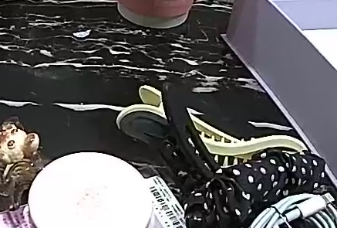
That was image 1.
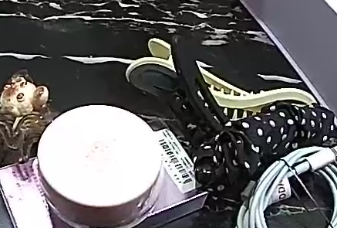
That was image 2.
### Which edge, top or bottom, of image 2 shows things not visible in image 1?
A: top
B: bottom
B

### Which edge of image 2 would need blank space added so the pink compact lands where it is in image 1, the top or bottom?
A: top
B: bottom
A

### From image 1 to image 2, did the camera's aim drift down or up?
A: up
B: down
B

